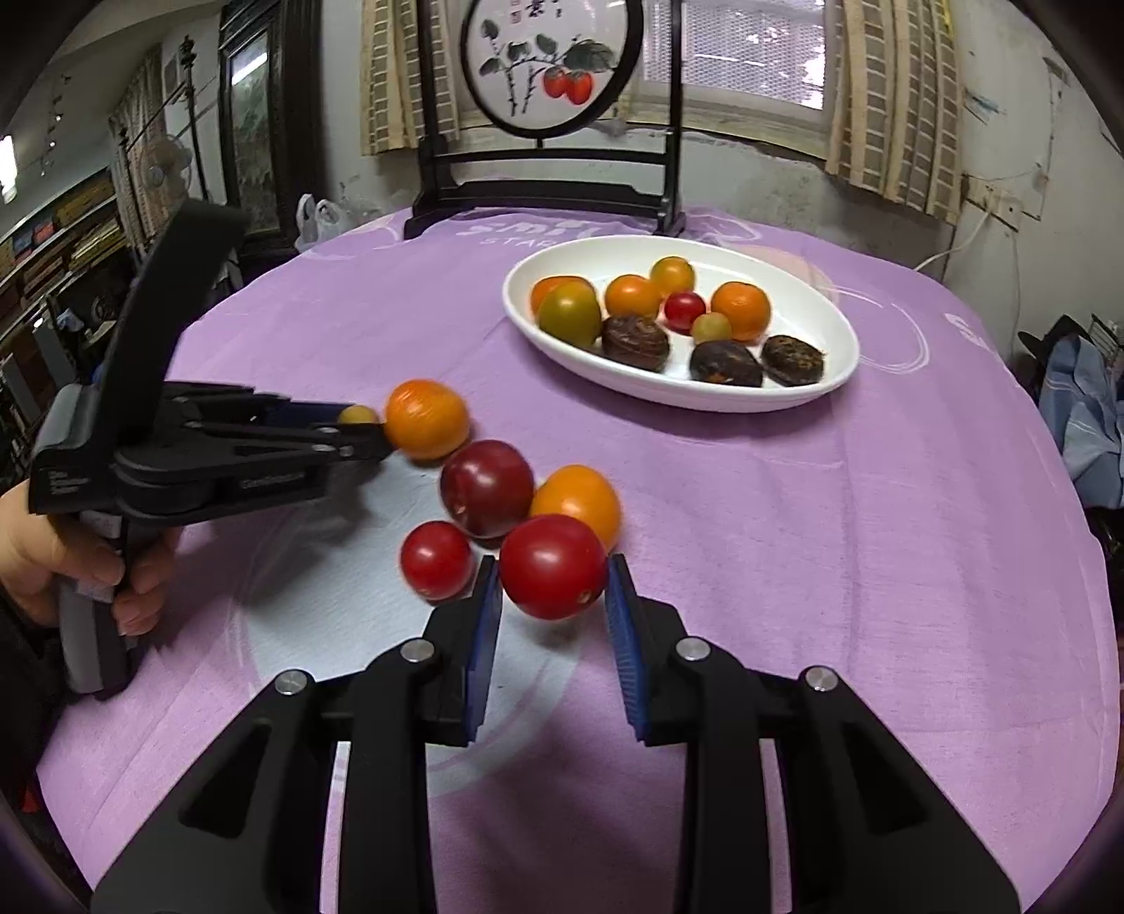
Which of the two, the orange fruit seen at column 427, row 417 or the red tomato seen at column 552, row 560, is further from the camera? orange fruit
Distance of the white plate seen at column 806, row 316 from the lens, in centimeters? 28.8
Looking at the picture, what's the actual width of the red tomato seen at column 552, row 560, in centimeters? 2.8
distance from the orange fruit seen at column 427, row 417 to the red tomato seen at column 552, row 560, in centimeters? 11.1
